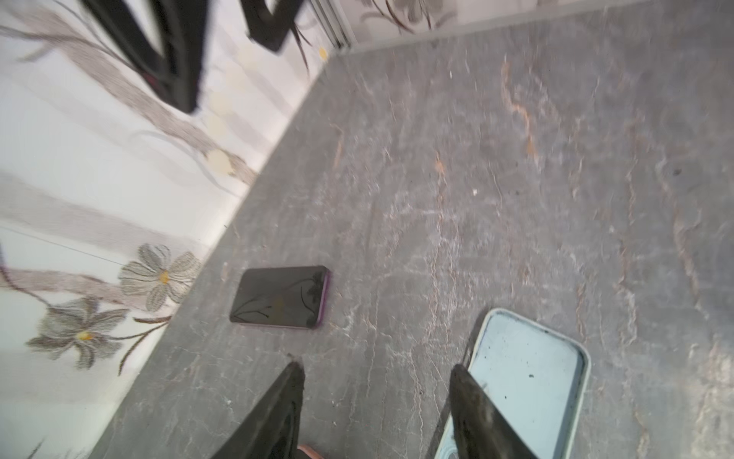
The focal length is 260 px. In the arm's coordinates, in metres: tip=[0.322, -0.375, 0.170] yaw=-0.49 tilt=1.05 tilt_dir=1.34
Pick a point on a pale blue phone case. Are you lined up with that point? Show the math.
Pale blue phone case: at (528, 381)
Spot straight below the gripper: (450, 381)
Gap right in the picture: about 0.060 m
Gap up in the picture: about -0.001 m
Picture right, in the arm's axes = (cos(yaw), sin(yaw)) = (cos(-0.49), sin(-0.49)) = (0.882, -0.471)
Picture up, in the arm's axes = (-sin(yaw), cos(yaw)) = (0.471, 0.882)
Move = gap right * picture right + gap up * picture up = 0.060 * (0.882, -0.471) + (-0.001) * (0.471, 0.882) = (0.052, -0.029) m
Goal = tip + move = (0.322, -0.375) + (0.052, -0.029) = (0.374, -0.404) m
Length of the move = sqrt(0.052^2 + (-0.029)^2) = 0.060 m
Lined up (within 0.02 m)? 0.060 >= 0.02, so no
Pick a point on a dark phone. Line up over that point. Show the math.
Dark phone: at (280, 297)
Spot straight below the gripper: (450, 381)
Gap right in the picture: about -0.197 m
Gap up in the picture: about 0.090 m
Picture right, in the arm's axes = (cos(yaw), sin(yaw)) = (cos(-0.49), sin(-0.49)) = (0.882, -0.471)
Picture up, in the arm's axes = (-sin(yaw), cos(yaw)) = (0.471, 0.882)
Move = gap right * picture right + gap up * picture up = -0.197 * (0.882, -0.471) + 0.090 * (0.471, 0.882) = (-0.131, 0.172) m
Goal = tip + move = (0.322, -0.375) + (-0.131, 0.172) = (0.191, -0.203) m
Length of the move = sqrt((-0.131)^2 + 0.172^2) = 0.216 m
Lined up before moving (within 0.02 m)? 0.216 >= 0.02, so no
